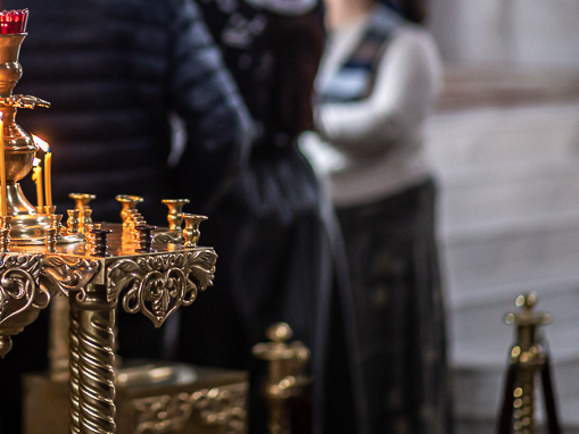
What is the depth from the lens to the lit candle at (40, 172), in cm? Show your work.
Opposite edges: (41, 138), (45, 206)
Physical size parallel to the image plane ~ 9.8 cm
Size in the image = sqrt((45 - 41)**2 + (206 - 138)**2) = 68 px
Focal length ~ 2600 px
Distance = focal length * physical size / size in the image = 2600 * 9.8 / 68 = 374.7 cm
